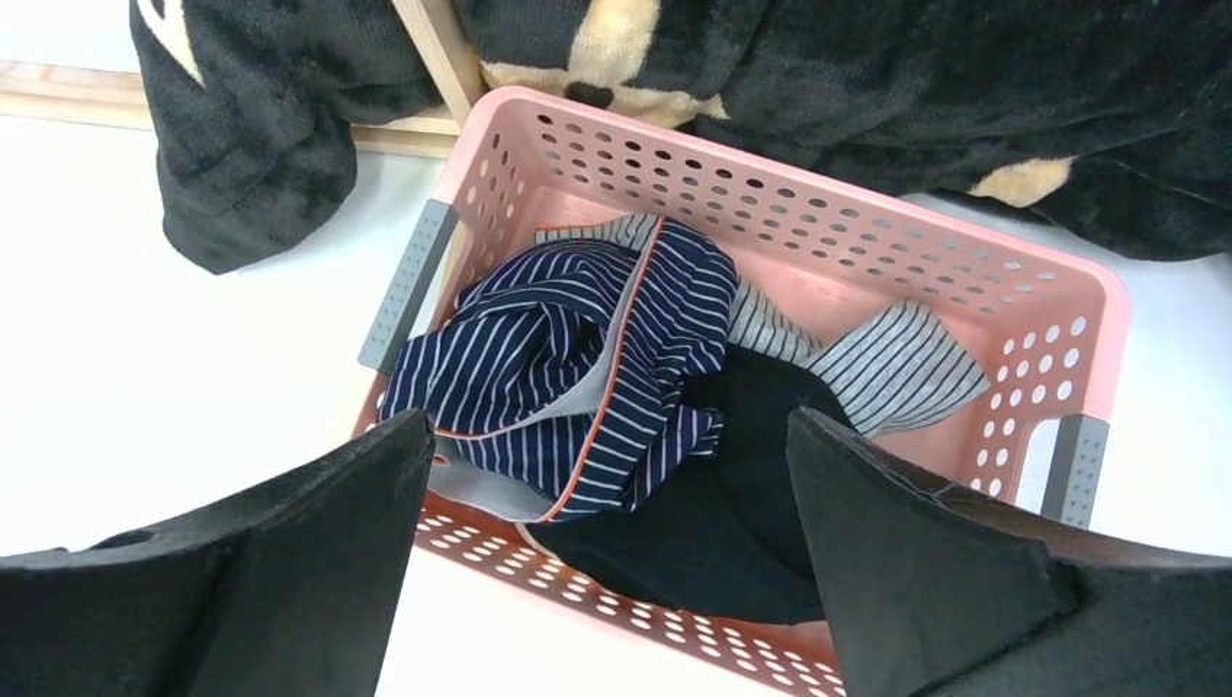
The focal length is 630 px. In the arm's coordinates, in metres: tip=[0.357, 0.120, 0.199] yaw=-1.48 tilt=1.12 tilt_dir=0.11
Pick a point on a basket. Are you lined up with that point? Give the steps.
Basket: pixel (558, 163)
Where the gripper would land, going straight down: (619, 452)
Error right in the picture ≈ -0.033 m
Error up in the picture ≈ 0.156 m
Picture right, in the arm's axes = (cos(yaw), sin(yaw)) = (cos(-1.48), sin(-1.48)) = (0.091, -0.996)
Picture up, in the arm's axes = (-sin(yaw), cos(yaw)) = (0.996, 0.091)
Move = error right × picture right + error up × picture up = -0.033 × (0.091, -0.996) + 0.156 × (0.996, 0.091) = (0.152, 0.047) m
Goal = tip + move = (0.357, 0.120) + (0.152, 0.047) = (0.509, 0.167) m
Distance to move = √(0.152² + 0.047²) = 0.159 m
Lined up (within 0.02 m)? 0.159 ≥ 0.02, so no
